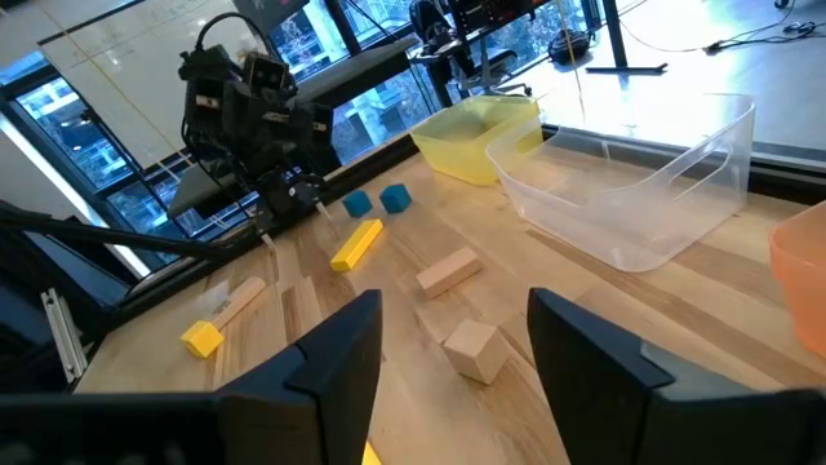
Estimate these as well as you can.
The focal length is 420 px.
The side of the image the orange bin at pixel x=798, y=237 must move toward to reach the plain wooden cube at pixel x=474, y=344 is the left.
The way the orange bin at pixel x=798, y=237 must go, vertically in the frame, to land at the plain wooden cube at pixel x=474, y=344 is down.
